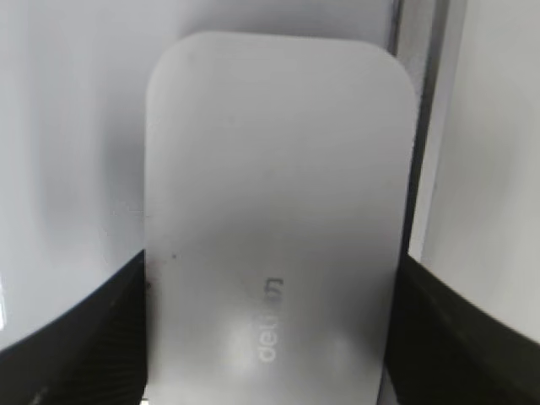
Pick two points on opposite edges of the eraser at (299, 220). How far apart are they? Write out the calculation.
Real size ≈ 5.9 cm
Opposite edges: (145, 217), (402, 222)
Apparent size = √((402 - 145)² + (222 - 217)²) = 257 px
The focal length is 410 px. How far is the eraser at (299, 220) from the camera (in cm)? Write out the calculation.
Depth = focal length · real size / apparent size = 410 · 5.9 / 257 = 9.4 cm
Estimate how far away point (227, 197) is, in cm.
9.3
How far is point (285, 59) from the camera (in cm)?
9.0
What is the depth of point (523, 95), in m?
0.131
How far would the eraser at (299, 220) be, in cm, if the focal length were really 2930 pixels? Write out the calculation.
Depth = focal length · real size / apparent size = 2930 · 5.9 / 257 = 67.3 cm
